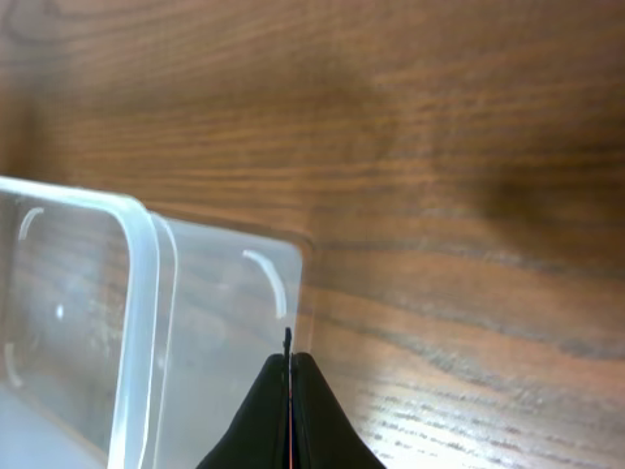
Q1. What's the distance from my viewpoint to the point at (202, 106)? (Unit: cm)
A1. Approx. 23.8 cm

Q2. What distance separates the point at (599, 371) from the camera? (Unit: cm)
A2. Approx. 14.0 cm

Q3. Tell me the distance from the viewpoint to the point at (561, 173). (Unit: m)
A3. Approx. 0.148 m

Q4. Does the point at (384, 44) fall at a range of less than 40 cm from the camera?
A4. Yes

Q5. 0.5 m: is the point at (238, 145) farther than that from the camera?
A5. No

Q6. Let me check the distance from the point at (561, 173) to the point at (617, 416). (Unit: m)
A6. Approx. 0.079 m

